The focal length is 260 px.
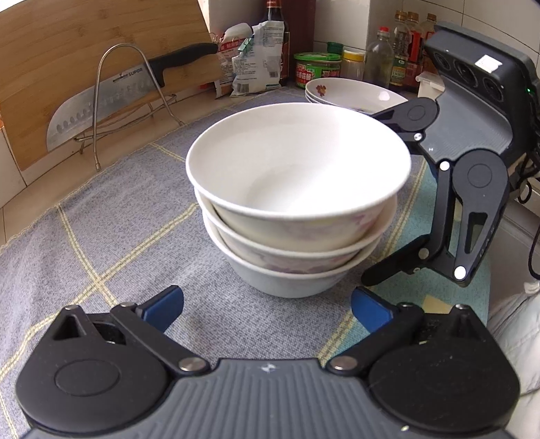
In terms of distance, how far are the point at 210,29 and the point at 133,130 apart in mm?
277

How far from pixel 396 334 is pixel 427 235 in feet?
0.27

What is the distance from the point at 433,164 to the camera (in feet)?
0.51

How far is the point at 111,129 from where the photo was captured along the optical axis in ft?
1.14

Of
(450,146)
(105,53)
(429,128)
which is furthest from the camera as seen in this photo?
(105,53)

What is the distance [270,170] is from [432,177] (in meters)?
0.23

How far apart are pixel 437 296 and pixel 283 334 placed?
0.12 m

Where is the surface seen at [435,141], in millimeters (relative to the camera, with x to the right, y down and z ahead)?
(121, -58, 155)

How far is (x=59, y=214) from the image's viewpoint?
21.0cm

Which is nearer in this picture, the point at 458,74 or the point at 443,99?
the point at 458,74

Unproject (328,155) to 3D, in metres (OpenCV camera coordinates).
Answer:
(0.038, -0.042, 0.162)

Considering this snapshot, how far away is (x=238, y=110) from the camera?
391 millimetres

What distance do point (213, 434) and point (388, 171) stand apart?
0.13 m

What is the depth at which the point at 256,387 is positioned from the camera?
0.154 ft

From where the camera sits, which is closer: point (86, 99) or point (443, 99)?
point (443, 99)

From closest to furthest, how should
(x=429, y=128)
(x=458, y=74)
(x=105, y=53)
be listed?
(x=458, y=74) → (x=429, y=128) → (x=105, y=53)

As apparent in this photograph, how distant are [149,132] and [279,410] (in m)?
0.39

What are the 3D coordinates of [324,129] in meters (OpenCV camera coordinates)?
(0.036, -0.059, 0.159)

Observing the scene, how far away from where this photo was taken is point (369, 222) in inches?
4.05

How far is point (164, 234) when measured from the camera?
0.651 feet

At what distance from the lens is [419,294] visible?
0.16 m

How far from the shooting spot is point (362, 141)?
14.5 centimetres

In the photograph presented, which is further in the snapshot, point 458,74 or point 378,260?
point 378,260
